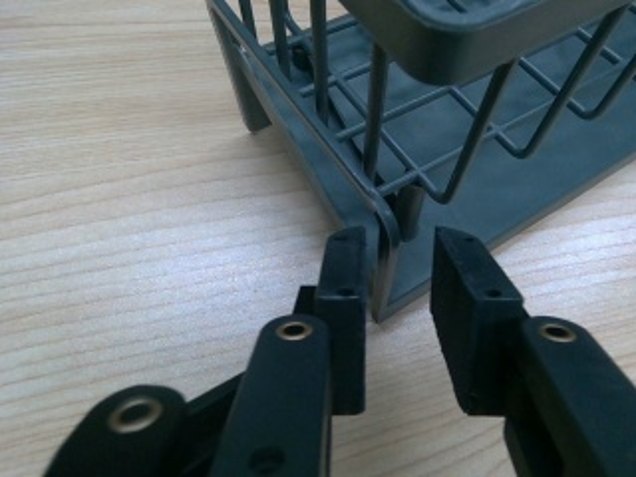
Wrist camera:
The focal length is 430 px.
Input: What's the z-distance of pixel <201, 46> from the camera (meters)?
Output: 0.202 m.
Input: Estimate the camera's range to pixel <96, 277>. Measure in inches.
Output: 5.9 in.
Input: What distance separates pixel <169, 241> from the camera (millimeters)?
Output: 155 mm.
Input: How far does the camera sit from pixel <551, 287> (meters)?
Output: 0.141 m.
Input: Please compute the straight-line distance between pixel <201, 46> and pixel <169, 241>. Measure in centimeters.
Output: 10.1 cm.
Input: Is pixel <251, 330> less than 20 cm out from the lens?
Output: Yep.
